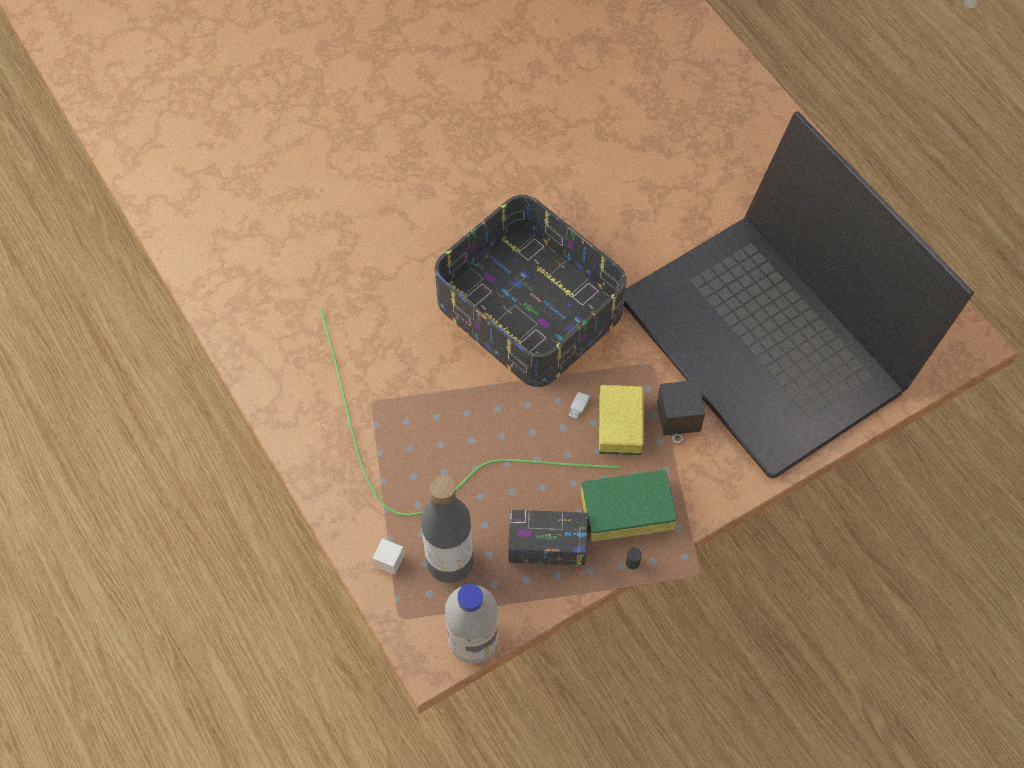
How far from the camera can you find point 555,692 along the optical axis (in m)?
2.579

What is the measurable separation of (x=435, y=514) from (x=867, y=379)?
65.5 cm

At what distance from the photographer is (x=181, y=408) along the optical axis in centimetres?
283.6

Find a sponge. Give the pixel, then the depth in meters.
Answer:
(621, 420), 2.020 meters

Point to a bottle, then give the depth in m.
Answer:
(446,532), 1.815 m

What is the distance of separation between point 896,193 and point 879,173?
0.057 m

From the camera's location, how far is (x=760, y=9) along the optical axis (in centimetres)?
329.2

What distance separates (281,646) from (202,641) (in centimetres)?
13.7

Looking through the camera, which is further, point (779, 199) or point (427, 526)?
point (779, 199)

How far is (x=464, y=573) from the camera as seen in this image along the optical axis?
1.938 metres

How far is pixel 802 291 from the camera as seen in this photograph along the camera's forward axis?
2.140 meters

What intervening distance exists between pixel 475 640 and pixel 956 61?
77.82 inches

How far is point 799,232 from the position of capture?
83.22 inches

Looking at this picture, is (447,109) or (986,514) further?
(986,514)

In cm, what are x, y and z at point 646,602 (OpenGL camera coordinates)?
(23.4, -38.0, -265.5)

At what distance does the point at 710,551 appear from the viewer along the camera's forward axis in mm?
2700

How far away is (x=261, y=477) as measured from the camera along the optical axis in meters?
2.769

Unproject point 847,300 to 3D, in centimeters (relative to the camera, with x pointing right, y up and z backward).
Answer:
(45.9, 11.4, -208.6)

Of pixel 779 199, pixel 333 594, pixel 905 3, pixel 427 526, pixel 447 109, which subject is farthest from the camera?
pixel 905 3
